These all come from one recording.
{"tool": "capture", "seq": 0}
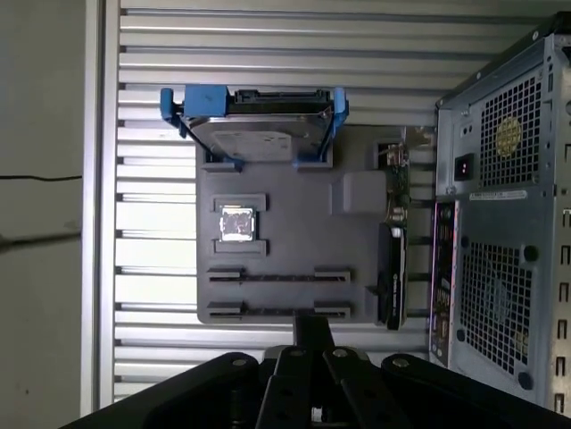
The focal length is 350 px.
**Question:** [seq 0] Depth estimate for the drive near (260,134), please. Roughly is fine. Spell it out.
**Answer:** Twenty-six centimetres

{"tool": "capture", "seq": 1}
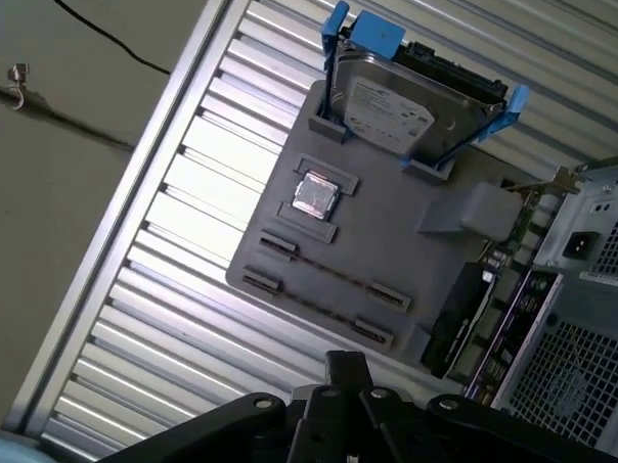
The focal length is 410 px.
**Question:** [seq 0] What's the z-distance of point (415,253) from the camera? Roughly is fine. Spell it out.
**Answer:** Thirty-eight centimetres

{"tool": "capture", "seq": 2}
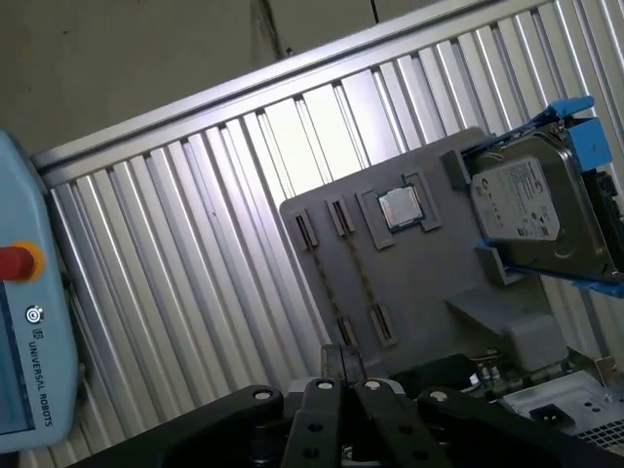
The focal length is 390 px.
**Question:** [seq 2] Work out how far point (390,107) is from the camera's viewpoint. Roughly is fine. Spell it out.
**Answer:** Thirty-seven centimetres

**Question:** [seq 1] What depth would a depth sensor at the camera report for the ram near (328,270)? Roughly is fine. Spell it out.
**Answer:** Thirty-seven centimetres

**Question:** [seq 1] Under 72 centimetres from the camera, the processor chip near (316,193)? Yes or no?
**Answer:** Yes

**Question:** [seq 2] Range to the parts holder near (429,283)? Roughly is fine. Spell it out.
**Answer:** Thirty-seven centimetres

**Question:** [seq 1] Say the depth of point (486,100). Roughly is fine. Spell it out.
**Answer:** Twenty-two centimetres

